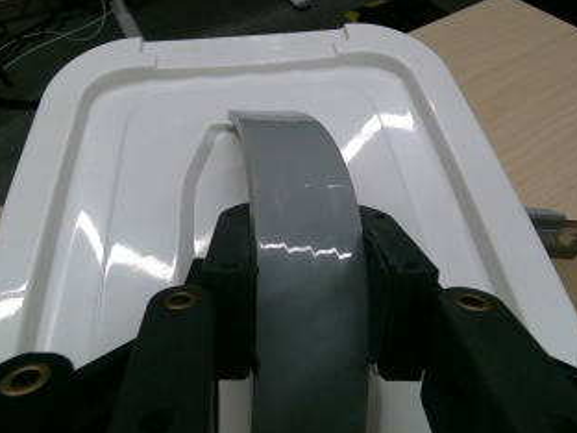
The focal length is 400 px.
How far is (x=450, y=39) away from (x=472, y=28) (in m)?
0.05

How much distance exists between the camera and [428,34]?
0.58 metres

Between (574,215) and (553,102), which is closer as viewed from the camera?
(574,215)

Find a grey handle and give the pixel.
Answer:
[304,228]

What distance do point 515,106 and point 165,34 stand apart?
166.9cm

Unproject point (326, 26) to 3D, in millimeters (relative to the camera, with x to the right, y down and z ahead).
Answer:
(162, -824, 1754)

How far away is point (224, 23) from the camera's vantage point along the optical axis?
180.5 cm

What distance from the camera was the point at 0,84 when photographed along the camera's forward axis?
1.60m

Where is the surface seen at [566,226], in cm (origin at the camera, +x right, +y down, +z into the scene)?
(16.0, 0.6, 23.8)

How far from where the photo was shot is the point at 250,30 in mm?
1761

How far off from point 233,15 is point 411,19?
30.79 inches

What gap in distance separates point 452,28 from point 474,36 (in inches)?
1.32

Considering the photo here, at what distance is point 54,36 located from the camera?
179.8 cm

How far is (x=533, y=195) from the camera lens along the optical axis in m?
0.41

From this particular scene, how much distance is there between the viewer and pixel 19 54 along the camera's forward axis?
5.651 ft

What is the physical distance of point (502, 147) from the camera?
453mm
